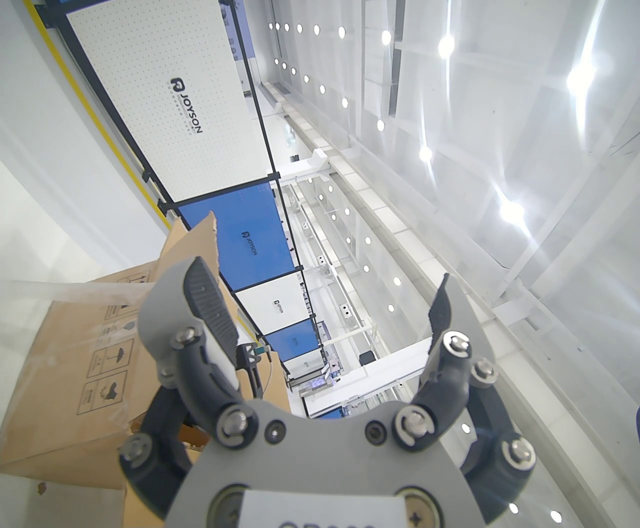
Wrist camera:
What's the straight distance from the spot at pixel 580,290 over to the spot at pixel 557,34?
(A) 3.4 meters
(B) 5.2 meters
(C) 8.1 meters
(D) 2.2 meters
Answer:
A
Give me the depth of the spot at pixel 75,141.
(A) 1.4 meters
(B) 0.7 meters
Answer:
A
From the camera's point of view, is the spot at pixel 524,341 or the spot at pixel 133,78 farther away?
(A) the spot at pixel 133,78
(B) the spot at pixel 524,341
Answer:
B
